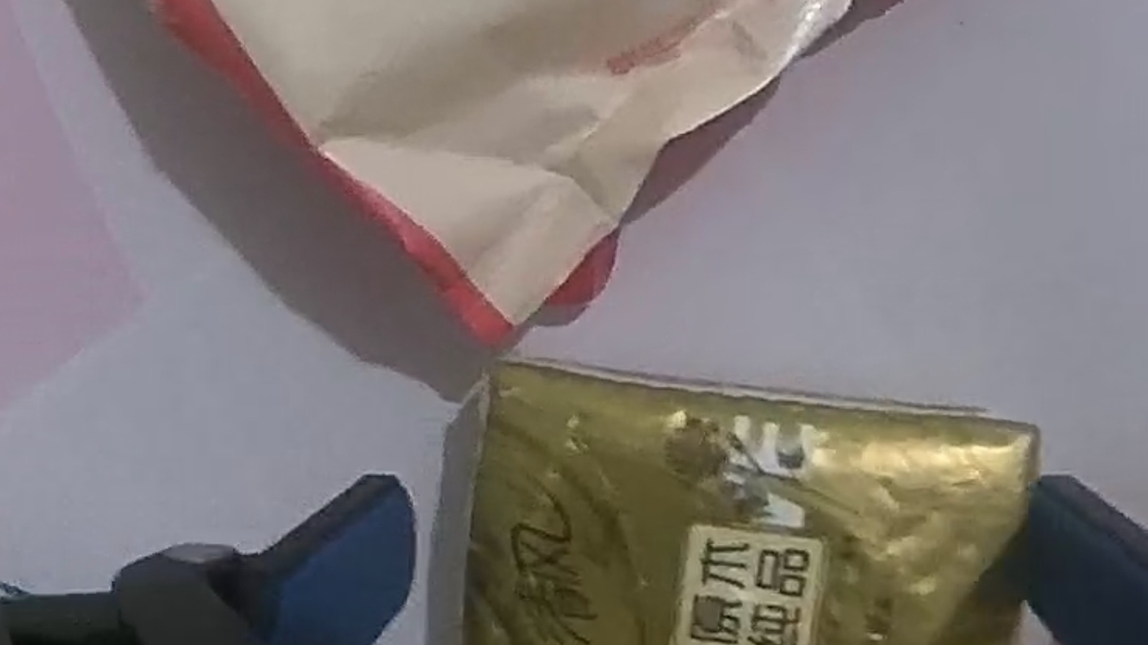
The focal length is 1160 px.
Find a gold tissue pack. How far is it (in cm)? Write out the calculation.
Pixel: (752, 585)
Edges: (469, 553), (1018, 614)
Apparent size = sqrt((1018 - 469)^2 + (614 - 553)^2) = 552 px
Real size: about 6.6 cm
Distance from the camera = focal length * real size / apparent size = 1160 * 6.6 / 552 = 13.9 cm
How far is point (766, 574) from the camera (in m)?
0.13
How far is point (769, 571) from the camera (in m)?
0.13
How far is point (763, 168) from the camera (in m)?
0.17
